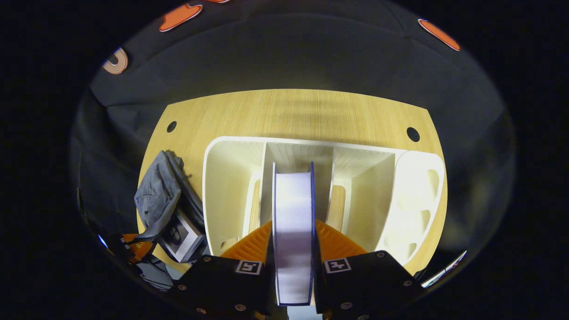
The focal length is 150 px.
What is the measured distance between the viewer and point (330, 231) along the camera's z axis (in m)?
0.115

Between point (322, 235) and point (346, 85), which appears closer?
point (322, 235)

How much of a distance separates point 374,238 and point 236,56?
0.488 meters

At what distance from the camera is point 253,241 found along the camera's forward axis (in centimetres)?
10.4

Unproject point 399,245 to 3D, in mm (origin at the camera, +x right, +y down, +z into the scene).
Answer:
(155, 131, 123)

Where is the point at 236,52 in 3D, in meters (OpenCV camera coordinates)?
(-0.113, -0.284, 0.248)

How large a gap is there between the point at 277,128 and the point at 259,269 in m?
0.353

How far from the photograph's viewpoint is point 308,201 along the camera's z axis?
0.415 ft

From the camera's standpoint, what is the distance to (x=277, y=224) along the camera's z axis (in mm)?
118

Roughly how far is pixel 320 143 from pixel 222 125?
0.358m

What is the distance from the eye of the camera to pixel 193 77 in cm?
32.7

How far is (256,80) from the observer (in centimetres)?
36.8

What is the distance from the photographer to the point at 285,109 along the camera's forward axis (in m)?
0.394

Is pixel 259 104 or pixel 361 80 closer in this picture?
pixel 361 80

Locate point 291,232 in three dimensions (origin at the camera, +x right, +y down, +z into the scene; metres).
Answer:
(0.006, 0.070, 0.115)

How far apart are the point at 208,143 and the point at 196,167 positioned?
0.085 m

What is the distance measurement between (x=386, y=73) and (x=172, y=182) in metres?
0.646

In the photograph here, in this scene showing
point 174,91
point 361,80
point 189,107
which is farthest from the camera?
point 189,107

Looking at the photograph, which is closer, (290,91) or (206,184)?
(206,184)

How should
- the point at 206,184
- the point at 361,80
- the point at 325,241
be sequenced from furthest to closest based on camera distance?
the point at 361,80
the point at 206,184
the point at 325,241

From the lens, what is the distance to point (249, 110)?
1.367 ft

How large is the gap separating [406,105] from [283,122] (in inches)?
16.58

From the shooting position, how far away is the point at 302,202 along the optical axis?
0.126 meters
